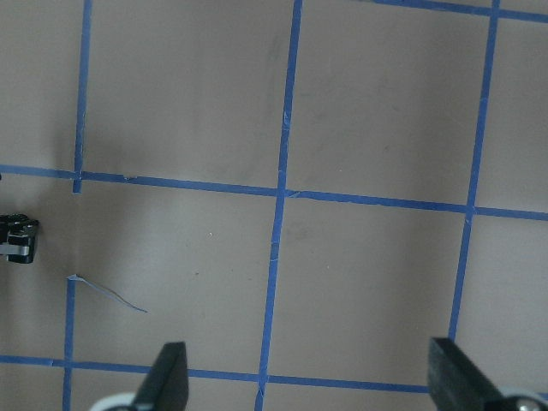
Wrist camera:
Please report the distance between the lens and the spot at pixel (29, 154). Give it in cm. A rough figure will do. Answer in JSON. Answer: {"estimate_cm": 47}
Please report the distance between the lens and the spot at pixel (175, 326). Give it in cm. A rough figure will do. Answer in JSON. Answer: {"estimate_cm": 50}
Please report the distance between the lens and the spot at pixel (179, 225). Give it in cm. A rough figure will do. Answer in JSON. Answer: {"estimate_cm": 49}
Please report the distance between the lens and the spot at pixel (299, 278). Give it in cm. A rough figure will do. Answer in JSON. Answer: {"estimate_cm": 50}
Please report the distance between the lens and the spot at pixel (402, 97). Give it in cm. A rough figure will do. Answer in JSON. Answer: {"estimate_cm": 48}
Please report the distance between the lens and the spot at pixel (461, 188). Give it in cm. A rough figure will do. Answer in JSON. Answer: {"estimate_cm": 49}
